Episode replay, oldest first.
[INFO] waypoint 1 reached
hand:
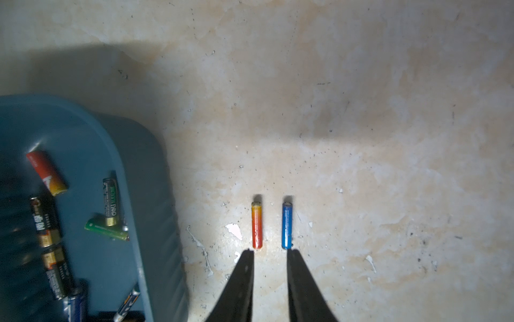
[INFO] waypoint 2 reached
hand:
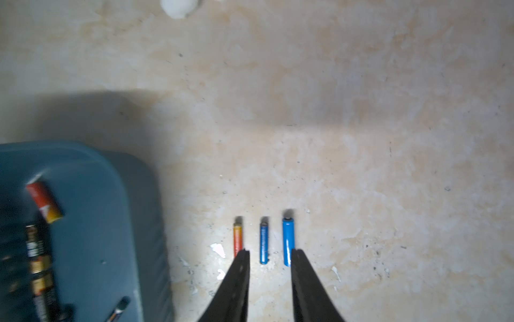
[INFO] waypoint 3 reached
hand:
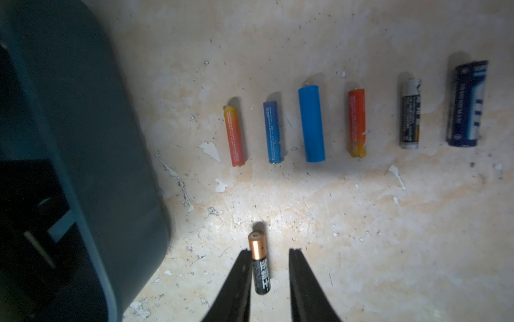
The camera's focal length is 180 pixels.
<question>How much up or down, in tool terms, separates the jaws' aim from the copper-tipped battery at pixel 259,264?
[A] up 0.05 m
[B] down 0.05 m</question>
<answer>B</answer>
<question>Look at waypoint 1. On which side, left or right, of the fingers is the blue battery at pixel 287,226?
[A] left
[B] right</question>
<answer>B</answer>
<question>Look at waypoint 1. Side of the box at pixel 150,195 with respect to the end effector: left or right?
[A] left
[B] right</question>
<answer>A</answer>
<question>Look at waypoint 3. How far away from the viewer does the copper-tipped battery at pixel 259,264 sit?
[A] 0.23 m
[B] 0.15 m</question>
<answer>B</answer>
